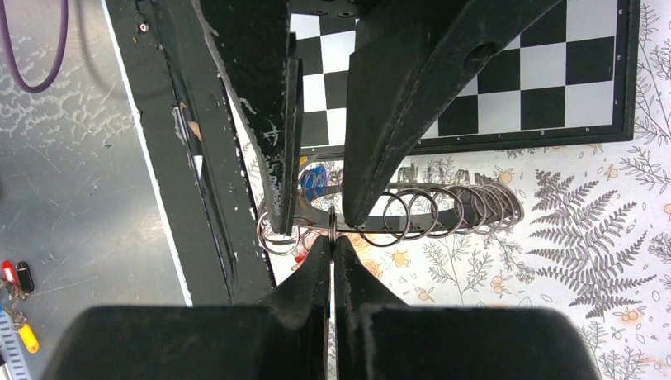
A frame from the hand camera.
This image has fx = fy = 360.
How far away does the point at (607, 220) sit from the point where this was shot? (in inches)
13.0 in

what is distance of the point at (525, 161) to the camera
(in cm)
33.9 cm

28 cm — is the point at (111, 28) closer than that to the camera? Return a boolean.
false

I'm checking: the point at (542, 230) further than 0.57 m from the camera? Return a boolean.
false

